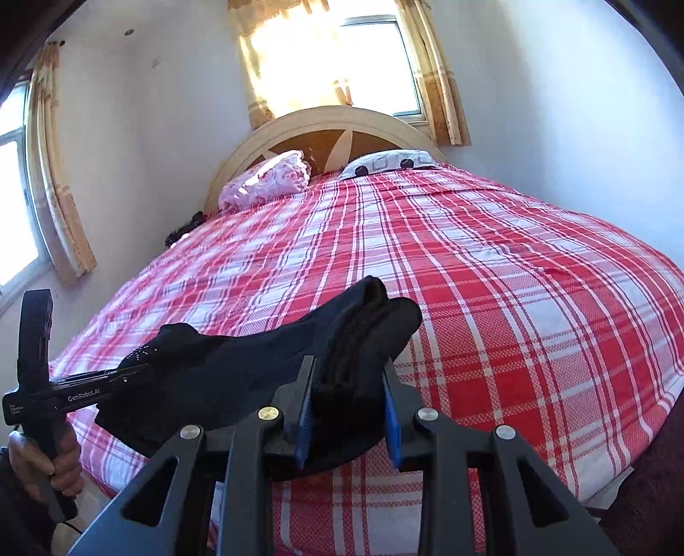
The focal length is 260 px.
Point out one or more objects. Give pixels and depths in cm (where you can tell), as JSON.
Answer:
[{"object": "white patterned pillow", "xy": [389, 162], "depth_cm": 139.7}, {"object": "pants", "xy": [257, 371]}, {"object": "wooden headboard", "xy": [324, 124], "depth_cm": 157.0}, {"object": "curtained window", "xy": [334, 63]}, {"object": "pink pillow", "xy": [264, 179], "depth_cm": 133.6}]

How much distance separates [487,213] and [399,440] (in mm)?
673

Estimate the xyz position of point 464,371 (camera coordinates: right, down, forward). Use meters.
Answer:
(0.102, 0.065, 0.203)

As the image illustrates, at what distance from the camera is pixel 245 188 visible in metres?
1.345

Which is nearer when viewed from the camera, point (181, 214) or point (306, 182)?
point (306, 182)

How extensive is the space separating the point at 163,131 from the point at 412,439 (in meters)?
2.580

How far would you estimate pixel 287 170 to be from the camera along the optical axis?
133.4 cm

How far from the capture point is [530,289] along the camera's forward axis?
248 mm

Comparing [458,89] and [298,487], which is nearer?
[298,487]

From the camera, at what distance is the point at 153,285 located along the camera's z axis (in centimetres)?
65.8

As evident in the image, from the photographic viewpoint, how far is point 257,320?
1.139 feet

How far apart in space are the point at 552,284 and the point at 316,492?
32.8cm

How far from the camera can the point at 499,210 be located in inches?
23.08

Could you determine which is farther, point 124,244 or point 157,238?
point 157,238

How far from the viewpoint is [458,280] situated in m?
0.302

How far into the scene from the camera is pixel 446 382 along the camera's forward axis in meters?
0.201

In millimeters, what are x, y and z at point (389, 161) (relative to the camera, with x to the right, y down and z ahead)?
(261, -796, 1398)

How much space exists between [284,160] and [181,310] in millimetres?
1213
